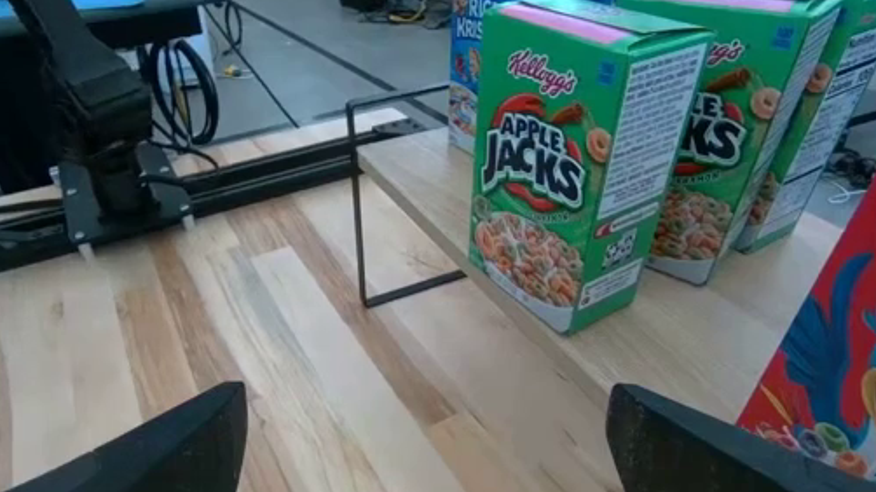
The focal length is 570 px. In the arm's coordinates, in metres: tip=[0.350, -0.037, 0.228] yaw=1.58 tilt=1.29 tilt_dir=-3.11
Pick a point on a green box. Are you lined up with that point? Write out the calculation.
Green box: pixel (834, 100)
Spot straight below the gripper: below the image
Error right in the image ≈ 0.193 m
Error up in the image ≈ 0.180 m
Image right, in the arm's axes = (cos(yaw), sin(yaw)) = (cos(1.58), sin(1.58)) = (-0.009, 1.000)
Image up, in the arm's axes = (-sin(yaw), cos(yaw)) = (-1.000, -0.009)
Move = error right × image right + error up × image up = 0.193 × (-0.009, 1.000) + 0.180 × (-1.000, -0.009) = (-0.182, 0.191) m
Target = tip + move = (0.350, -0.037) + (-0.182, 0.191) = (0.168, 0.154) m
Distance to move = √((-0.182)² + 0.191²) = 0.264 m
Lined up (within 0.02 m)? 0.264 ≥ 0.02, so no
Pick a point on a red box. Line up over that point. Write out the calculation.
Red box: pixel (838, 405)
Spot straight below the gripper: below the image
Error right in the image ≈ 0.121 m
Error up in the image ≈ 0.040 m
Image right, in the arm's axes = (cos(yaw), sin(yaw)) = (cos(1.58), sin(1.58)) = (-0.009, 1.000)
Image up, in the arm's axes = (-sin(yaw), cos(yaw)) = (-1.000, -0.009)
Move = error right × image right + error up × image up = 0.121 × (-0.009, 1.000) + 0.040 × (-1.000, -0.009) = (-0.041, 0.121) m
Target = tip + move = (0.350, -0.037) + (-0.041, 0.121) = (0.309, 0.084) m
Distance to move = √((-0.041)² + 0.121²) = 0.128 m
Lined up before moving (within 0.02 m)? 0.128 ≥ 0.02, so no
